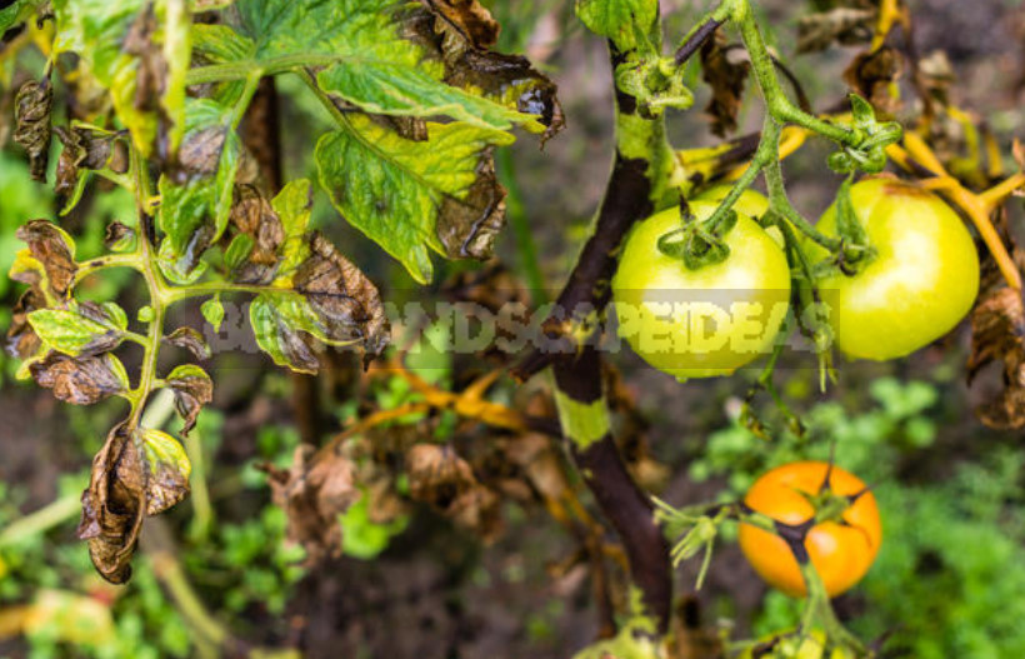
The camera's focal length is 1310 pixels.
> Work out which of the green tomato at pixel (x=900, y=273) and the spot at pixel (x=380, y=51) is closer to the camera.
spot at pixel (x=380, y=51)
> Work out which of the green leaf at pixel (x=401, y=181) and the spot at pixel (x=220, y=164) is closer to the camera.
spot at pixel (x=220, y=164)
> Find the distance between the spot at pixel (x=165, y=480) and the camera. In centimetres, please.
39.0
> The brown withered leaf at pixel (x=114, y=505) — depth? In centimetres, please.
38.7
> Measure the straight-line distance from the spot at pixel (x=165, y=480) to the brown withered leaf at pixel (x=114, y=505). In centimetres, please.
1.6
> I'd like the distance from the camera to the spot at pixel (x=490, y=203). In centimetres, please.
39.8
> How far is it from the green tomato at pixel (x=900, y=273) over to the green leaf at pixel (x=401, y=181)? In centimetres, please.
16.9
